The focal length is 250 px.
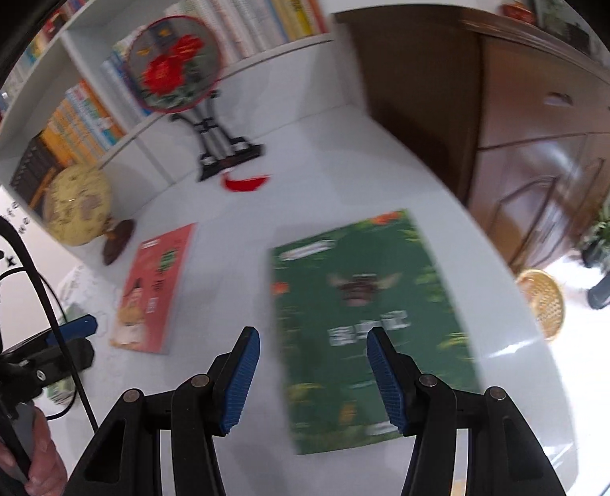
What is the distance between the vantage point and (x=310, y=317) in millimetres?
222

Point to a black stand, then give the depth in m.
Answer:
(204, 119), 0.399 m

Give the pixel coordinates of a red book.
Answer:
[155,299]

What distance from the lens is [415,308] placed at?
0.641 feet

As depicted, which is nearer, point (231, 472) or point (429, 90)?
point (231, 472)

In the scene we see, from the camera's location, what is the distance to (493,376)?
14.7 centimetres

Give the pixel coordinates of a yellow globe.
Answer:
[79,206]

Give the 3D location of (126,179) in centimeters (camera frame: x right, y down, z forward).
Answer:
(-46.1, -18.8, 49.6)

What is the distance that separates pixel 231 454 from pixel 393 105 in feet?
1.870

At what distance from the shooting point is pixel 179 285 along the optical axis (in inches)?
13.04

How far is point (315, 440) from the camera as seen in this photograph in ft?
0.505

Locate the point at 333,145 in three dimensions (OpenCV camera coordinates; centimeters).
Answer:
(5.0, -18.3, 41.1)

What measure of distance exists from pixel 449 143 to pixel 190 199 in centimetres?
47.3

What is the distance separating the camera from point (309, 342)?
0.208 metres

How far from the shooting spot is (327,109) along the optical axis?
51.4 cm

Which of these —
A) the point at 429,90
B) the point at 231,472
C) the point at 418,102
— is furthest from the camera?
the point at 418,102

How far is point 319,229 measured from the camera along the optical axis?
30.5 cm

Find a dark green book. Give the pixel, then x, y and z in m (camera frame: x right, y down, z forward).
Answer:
(365, 305), at (0.054, 0.052, 0.212)

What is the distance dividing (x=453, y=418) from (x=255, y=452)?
0.698 ft

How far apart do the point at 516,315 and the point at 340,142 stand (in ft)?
1.241

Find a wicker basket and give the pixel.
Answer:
(544, 302)

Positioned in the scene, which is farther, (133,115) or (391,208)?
(133,115)

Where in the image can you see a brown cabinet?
(526,119)
